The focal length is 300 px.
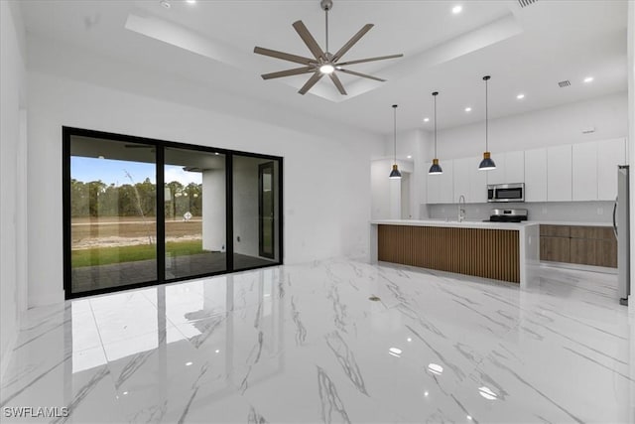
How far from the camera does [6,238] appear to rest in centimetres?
229

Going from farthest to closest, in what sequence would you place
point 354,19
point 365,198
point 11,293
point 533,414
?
point 365,198 → point 354,19 → point 11,293 → point 533,414

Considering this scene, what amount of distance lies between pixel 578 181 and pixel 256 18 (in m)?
6.17

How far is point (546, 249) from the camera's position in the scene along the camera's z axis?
19.4 feet

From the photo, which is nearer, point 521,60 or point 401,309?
point 401,309

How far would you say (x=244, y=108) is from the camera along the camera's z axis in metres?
5.50

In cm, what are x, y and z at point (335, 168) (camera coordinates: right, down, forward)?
(43, -102, 708)

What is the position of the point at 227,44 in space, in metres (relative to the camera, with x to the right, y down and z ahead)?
(-1.25, -2.34, 4.21)

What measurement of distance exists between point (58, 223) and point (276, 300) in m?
2.84

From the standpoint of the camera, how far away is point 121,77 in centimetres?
418

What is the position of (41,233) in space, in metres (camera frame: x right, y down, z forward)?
(-3.29, 0.26, 3.60)

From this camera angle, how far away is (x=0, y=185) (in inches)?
82.4

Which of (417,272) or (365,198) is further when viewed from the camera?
(365,198)

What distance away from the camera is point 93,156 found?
4152 millimetres

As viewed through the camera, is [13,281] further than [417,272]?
No

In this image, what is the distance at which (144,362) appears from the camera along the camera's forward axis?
2.26 m

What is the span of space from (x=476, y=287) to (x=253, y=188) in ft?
13.7

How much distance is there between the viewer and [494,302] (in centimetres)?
367

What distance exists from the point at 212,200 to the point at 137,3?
9.37 feet

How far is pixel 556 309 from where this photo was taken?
11.2 feet

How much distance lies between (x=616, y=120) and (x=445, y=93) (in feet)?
10.2

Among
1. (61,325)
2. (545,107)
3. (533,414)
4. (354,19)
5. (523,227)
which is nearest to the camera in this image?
(533,414)

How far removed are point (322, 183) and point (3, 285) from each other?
17.5 ft
